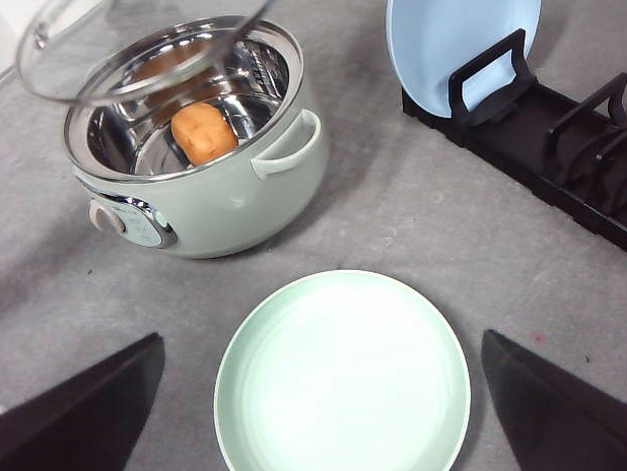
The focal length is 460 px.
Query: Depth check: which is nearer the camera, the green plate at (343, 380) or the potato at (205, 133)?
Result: The green plate
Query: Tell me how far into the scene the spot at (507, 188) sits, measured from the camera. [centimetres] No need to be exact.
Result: 46 centimetres
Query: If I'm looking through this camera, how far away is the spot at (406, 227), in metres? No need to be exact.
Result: 0.46 metres
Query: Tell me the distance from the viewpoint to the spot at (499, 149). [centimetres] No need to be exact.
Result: 46 centimetres
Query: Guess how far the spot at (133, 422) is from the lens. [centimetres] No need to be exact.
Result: 10 centimetres
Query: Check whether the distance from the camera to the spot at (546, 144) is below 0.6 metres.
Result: Yes
